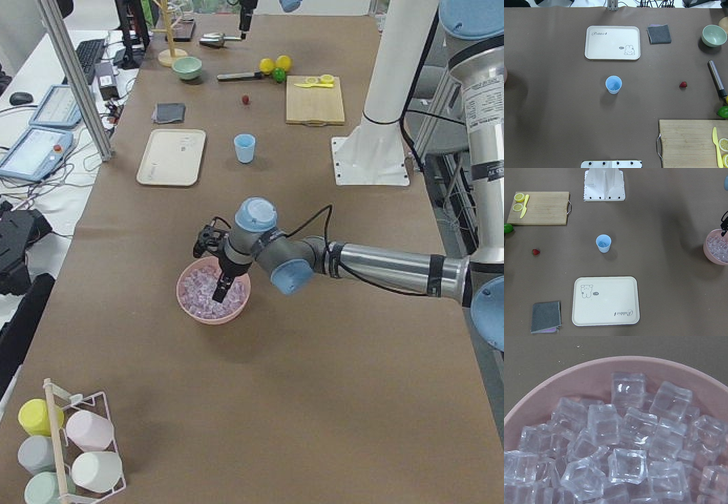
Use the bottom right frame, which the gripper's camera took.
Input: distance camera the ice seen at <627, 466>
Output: 23.0 centimeters
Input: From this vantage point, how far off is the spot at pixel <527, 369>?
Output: 31.6 centimeters
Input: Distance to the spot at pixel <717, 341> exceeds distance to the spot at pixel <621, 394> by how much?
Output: 9.0 centimeters
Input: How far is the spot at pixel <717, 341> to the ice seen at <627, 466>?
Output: 17.2 centimeters
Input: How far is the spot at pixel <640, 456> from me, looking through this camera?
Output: 23.0 centimeters
